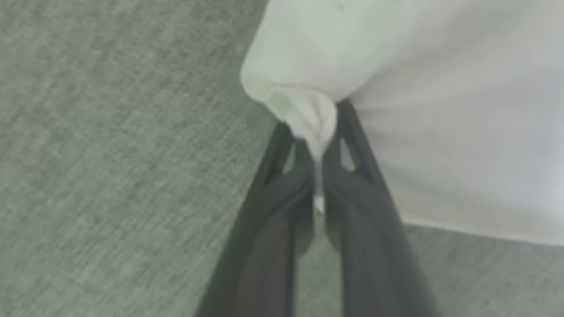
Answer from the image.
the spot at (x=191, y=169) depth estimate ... 101 millimetres.
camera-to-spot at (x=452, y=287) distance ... 113 millimetres.
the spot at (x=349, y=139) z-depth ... 90 millimetres.
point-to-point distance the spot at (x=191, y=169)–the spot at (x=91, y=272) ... 36 millimetres.
